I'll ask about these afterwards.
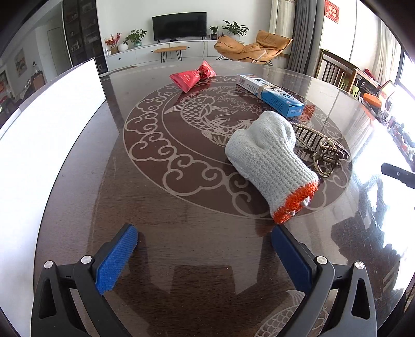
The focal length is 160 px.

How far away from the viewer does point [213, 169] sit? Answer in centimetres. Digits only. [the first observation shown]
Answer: 14.8
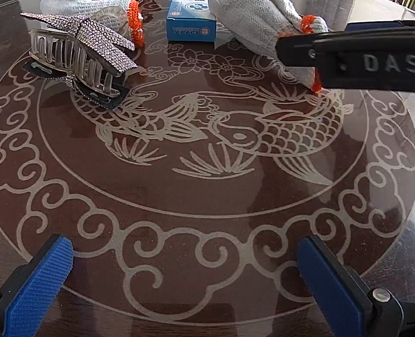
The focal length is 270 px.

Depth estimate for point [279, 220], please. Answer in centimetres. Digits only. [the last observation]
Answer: 12.5
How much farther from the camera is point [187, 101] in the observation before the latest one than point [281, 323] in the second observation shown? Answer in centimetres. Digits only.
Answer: 12.7
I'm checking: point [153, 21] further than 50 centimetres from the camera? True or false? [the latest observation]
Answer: False.
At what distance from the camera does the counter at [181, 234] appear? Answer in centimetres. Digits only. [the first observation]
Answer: 11.3
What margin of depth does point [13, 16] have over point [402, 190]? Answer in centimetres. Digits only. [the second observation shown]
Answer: 12.1
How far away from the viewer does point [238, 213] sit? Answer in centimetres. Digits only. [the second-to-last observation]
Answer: 12.2
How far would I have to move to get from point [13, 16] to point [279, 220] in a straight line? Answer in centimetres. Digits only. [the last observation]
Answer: 41.7
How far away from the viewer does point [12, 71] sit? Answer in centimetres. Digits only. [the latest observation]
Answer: 18.2
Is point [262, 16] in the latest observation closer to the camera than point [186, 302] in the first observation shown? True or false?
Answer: False.
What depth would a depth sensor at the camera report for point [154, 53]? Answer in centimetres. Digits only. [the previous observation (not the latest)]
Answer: 193.0
